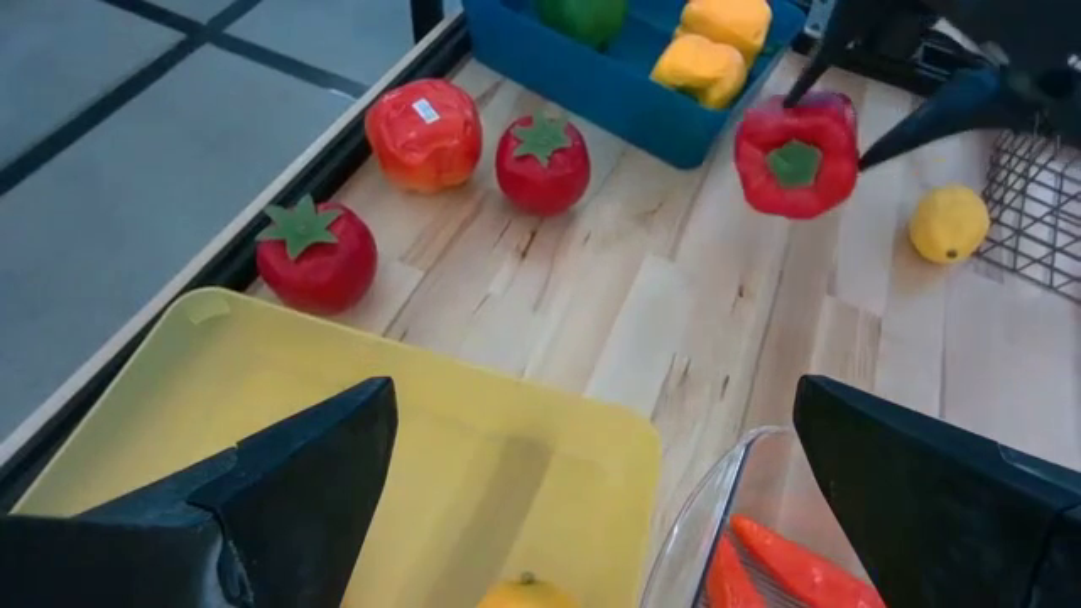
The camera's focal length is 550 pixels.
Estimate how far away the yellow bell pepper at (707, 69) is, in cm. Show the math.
Actual size: about 6.4 cm
Opposite edges: (667, 49), (740, 87)
Size in pixels = sqrt((740 - 667)^2 + (87 - 49)^2) = 82 px
Distance = focal length * actual size / size in pixels = 550 * 6.4 / 82 = 42.9 cm
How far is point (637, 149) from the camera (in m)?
0.46
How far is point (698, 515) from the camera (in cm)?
22.0
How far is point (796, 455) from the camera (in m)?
0.34
